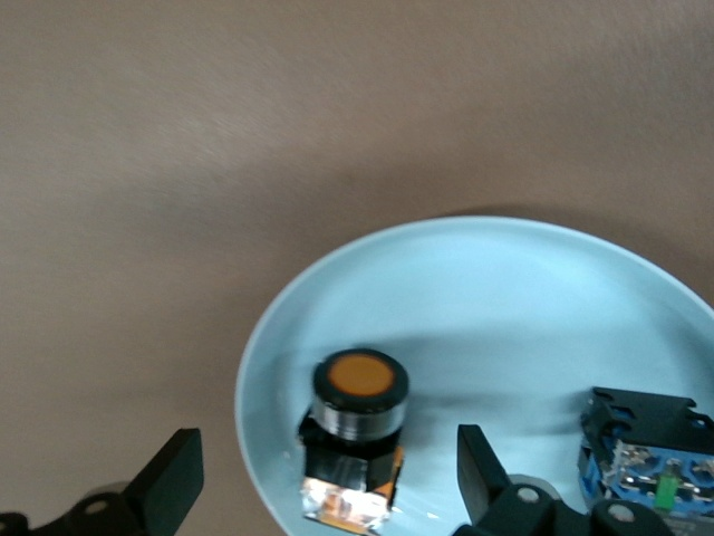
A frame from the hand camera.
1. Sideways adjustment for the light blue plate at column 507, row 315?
6.1 cm right or so.
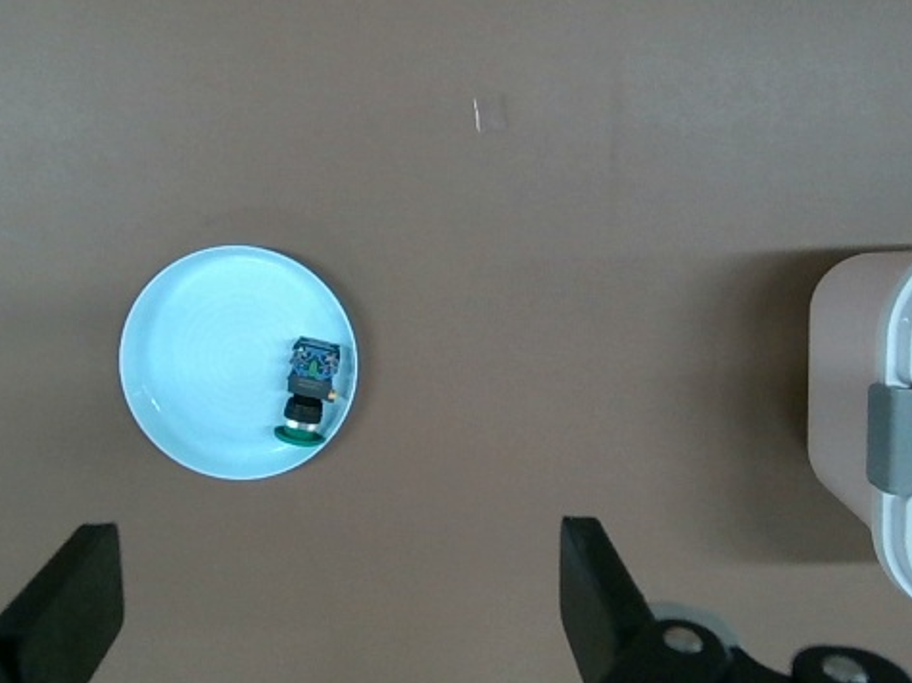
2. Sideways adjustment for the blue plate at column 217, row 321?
12.8 cm left or so.
